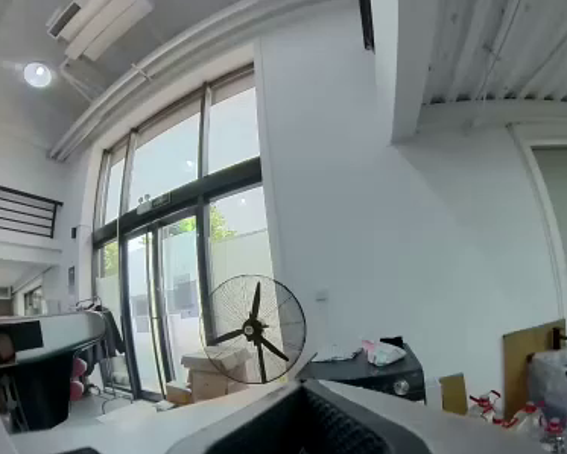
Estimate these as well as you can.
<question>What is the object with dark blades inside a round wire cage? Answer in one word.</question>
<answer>Fan</answer>
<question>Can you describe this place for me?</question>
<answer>This is a bright indoor space with white walls, a high ceiling and tall dark-framed windows and glass doors. A large fan with dark blades stands near the glass, with cardboard boxes close by. Plastic bottles and a piece of brown board sit by the wall on the right, and a dark railing runs along an upper level on the left.</answer>
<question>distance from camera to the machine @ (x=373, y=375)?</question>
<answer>Somewhere near 0.86 m.</answer>
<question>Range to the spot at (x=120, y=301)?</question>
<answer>Somewhere near 3.42 m.</answer>
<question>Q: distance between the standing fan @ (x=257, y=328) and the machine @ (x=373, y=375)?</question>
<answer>Roughly 1.08 m.</answer>
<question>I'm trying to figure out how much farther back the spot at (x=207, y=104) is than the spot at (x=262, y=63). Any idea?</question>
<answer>Roughly 0.80 m farther from the camera.</answer>
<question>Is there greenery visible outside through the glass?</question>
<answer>Yes, some green leaves.</answer>
